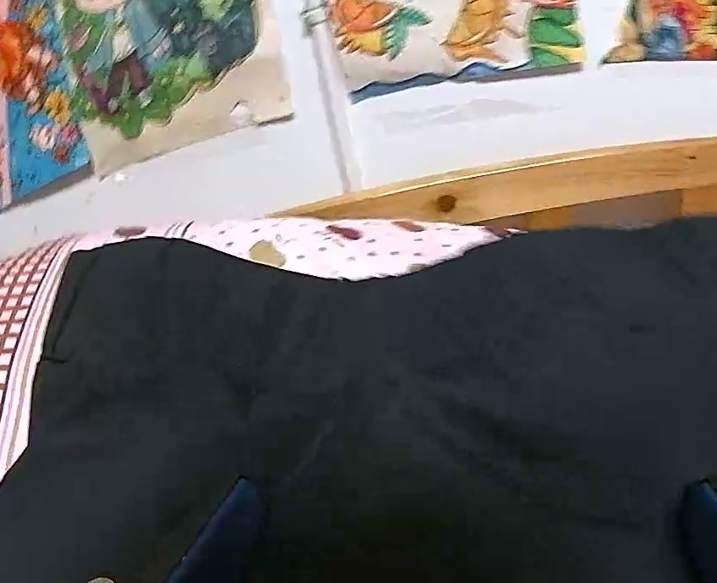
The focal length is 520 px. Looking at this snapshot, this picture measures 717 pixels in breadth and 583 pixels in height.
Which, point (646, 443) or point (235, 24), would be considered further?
point (235, 24)

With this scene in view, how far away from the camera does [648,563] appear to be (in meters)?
0.084

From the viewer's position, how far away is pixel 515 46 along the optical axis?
0.495 metres

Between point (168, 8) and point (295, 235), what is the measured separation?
37.9 centimetres

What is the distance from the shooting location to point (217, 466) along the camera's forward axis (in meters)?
0.127

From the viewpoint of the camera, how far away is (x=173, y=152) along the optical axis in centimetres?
55.8

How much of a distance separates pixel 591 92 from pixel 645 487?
20.87 inches

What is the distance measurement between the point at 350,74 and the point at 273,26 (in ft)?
0.328

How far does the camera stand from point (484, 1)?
1.555ft

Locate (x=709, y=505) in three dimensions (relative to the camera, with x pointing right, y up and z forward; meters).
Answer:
(0.068, -0.043, 0.080)

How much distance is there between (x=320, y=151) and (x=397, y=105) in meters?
0.097

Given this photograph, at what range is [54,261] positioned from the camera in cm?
25.4

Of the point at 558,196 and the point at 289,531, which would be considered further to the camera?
the point at 558,196

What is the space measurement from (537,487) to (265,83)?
518 mm

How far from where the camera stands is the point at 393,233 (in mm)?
309

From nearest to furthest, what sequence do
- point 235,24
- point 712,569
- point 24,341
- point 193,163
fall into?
point 712,569, point 24,341, point 235,24, point 193,163

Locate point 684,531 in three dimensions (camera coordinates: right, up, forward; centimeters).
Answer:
(6.7, -5.1, 8.6)

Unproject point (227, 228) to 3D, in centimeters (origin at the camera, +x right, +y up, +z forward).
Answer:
(-7.5, 3.6, 29.0)

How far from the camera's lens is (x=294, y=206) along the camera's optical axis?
23.17 inches

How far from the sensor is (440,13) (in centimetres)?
48.3

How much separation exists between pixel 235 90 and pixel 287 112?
0.064 metres

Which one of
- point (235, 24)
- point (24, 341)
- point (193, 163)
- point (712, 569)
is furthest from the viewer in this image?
point (193, 163)
